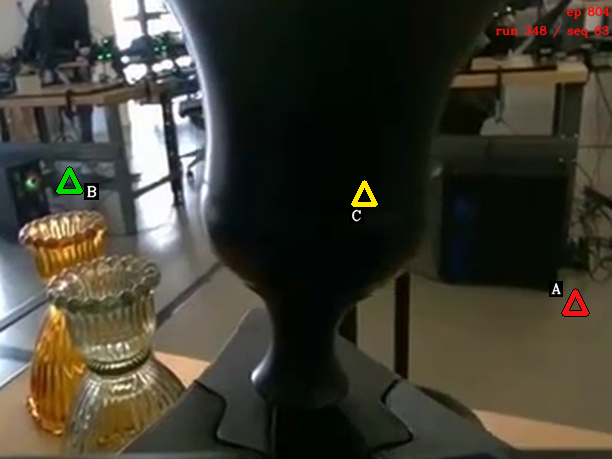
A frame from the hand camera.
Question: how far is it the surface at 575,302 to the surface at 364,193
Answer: 2.6 m.

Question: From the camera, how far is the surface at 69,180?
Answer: 3.4 m.

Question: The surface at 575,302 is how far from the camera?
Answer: 2.4 m.

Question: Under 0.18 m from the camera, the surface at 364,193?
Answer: Yes.

